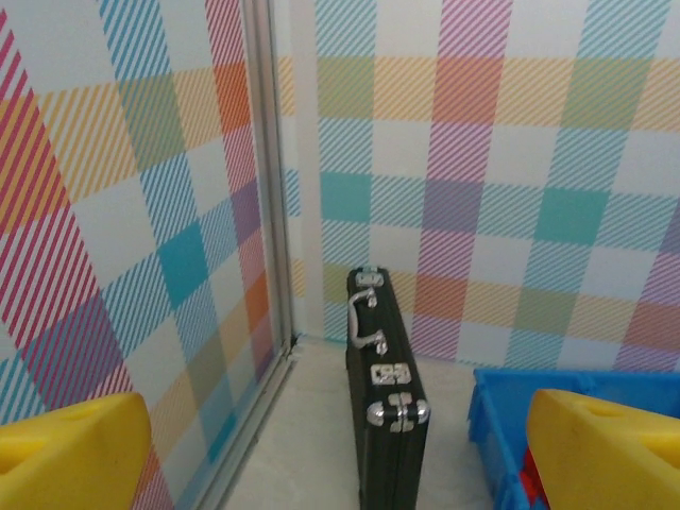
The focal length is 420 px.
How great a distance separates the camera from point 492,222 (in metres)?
0.661

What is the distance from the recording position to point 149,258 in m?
0.448

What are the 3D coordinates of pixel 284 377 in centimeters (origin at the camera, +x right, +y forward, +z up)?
(-9.2, 76.9, -22.4)

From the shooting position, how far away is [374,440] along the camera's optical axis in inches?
16.94

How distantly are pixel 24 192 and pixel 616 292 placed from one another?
775mm

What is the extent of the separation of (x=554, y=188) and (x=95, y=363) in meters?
0.627

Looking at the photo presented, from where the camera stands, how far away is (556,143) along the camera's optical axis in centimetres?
58.5

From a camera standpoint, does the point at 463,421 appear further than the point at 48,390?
Yes

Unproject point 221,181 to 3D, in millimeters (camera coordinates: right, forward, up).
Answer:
(-155, 576, 104)

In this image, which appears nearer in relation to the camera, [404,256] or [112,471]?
[112,471]

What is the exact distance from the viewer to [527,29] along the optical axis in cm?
53.1

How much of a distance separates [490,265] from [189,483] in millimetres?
568

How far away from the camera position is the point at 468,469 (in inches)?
23.16

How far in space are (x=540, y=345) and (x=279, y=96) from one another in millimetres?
618

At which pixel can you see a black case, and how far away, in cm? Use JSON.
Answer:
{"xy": [380, 404], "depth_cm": 42.2}

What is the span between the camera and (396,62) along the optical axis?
58.8cm

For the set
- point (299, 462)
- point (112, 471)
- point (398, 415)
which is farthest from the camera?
point (299, 462)

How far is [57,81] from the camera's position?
320 mm
